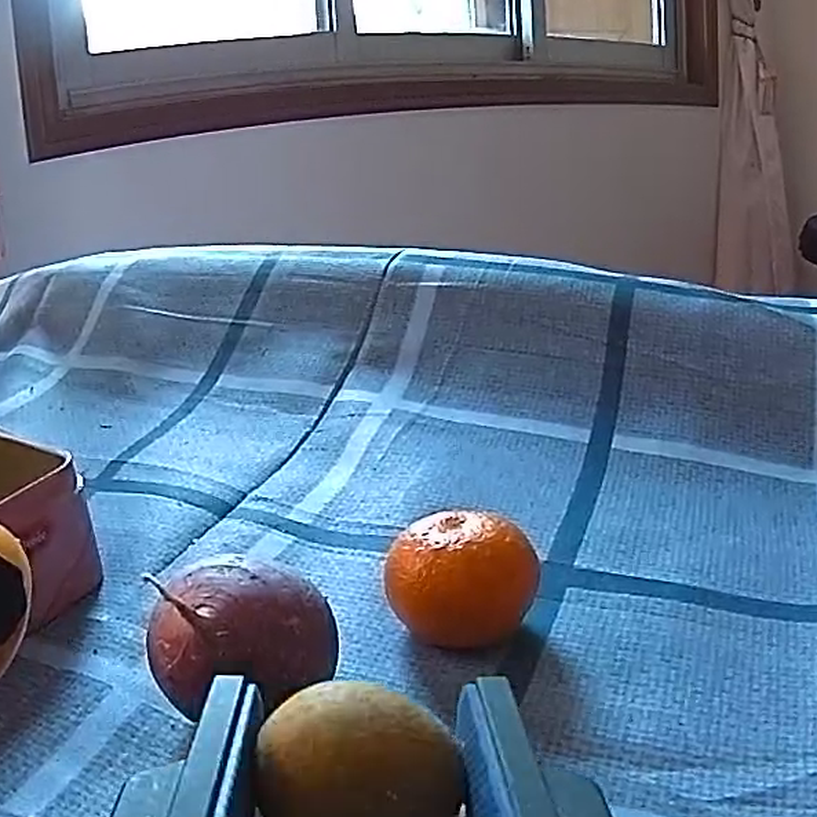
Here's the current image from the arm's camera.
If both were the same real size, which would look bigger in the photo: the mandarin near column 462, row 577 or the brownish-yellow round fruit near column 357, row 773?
the brownish-yellow round fruit
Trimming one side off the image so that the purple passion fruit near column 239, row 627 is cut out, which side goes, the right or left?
left
